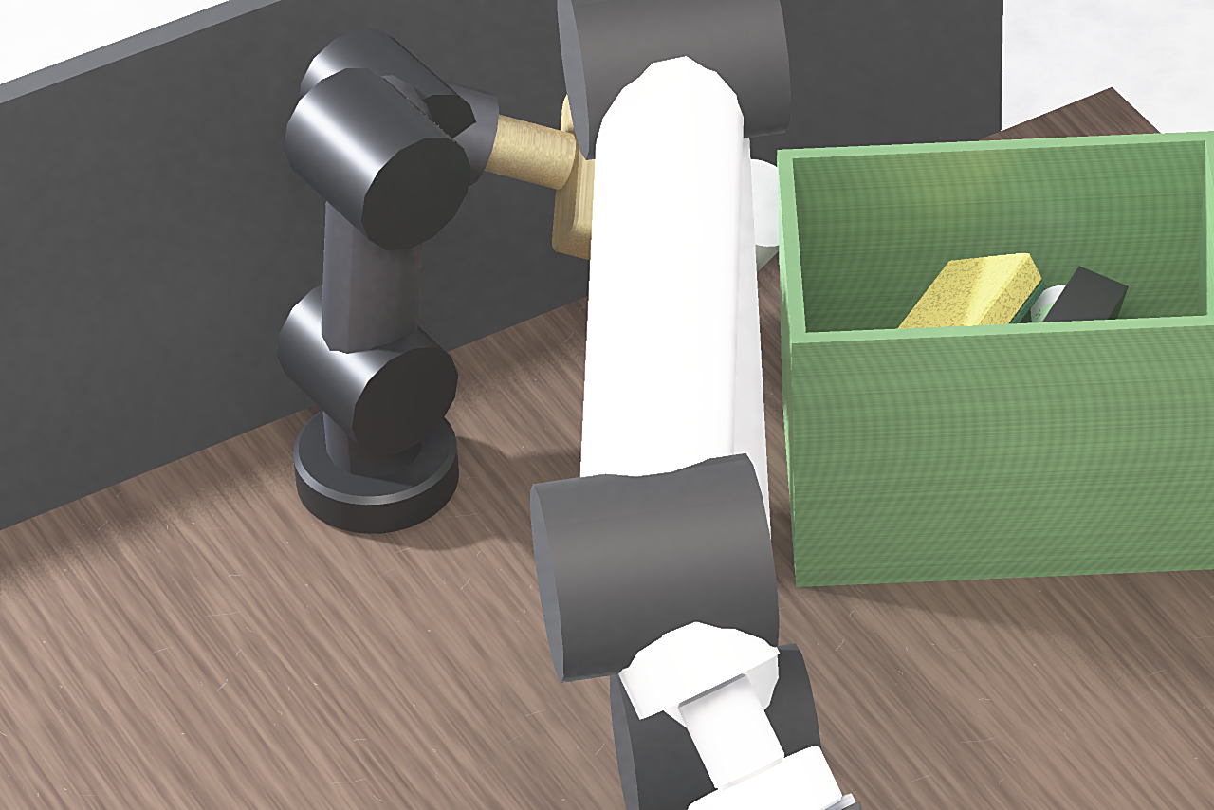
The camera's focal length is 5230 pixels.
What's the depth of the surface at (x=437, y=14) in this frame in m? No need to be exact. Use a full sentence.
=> Looking through the camera, the surface at (x=437, y=14) is about 3.8 metres away.
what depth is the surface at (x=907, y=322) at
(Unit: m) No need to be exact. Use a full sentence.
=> The camera sees the surface at (x=907, y=322) at a depth of 3.5 metres.
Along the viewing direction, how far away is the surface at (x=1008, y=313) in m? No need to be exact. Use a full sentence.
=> The surface at (x=1008, y=313) lies at roughly 3.5 metres from the camera.
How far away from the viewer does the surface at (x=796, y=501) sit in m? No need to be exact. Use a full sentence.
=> Along the camera's viewing axis, the surface at (x=796, y=501) is 3.5 metres out.
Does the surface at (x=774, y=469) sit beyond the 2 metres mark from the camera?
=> yes
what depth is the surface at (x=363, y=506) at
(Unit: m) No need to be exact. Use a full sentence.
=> The camera sees the surface at (x=363, y=506) at a depth of 3.6 metres.
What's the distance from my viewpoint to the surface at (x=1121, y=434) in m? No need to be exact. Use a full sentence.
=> Along the camera's viewing axis, the surface at (x=1121, y=434) is 3.5 metres out.
